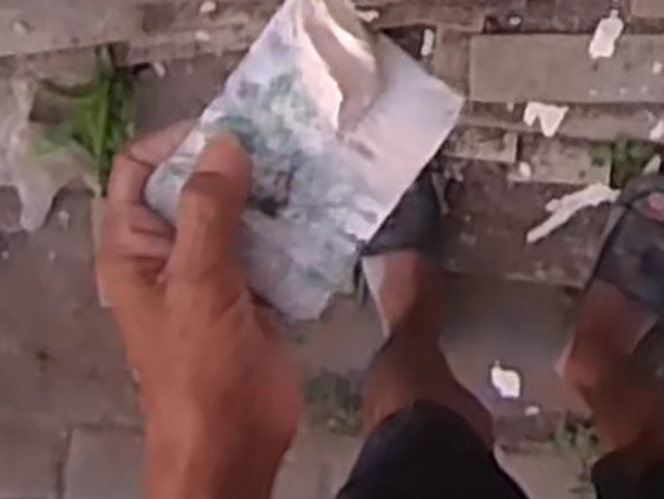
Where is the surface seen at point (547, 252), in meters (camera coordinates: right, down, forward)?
(0.255, 0.003, 1.415)

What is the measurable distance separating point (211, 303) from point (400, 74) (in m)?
0.11

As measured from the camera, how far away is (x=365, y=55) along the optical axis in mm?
440

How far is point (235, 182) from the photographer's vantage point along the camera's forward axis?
0.46m

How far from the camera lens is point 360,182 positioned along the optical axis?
45.7 centimetres

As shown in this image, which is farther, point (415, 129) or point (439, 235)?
point (439, 235)

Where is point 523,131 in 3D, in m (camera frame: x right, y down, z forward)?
(0.217, -0.134, 1.351)

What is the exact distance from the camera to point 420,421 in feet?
2.94

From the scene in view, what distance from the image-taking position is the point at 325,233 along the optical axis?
0.46 m

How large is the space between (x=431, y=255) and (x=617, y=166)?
236mm

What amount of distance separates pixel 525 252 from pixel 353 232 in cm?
98.5

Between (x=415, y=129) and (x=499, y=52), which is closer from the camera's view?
(x=415, y=129)

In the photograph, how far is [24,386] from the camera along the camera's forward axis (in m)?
1.56

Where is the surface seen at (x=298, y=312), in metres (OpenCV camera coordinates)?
(-0.012, 0.024, 0.466)

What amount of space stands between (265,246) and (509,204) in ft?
3.18

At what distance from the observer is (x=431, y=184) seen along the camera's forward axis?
1380mm

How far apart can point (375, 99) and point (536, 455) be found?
3.577 ft

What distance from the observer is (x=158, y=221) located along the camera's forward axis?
0.46 m

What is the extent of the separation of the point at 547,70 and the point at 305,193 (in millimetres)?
913

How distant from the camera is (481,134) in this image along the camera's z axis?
136.2 centimetres
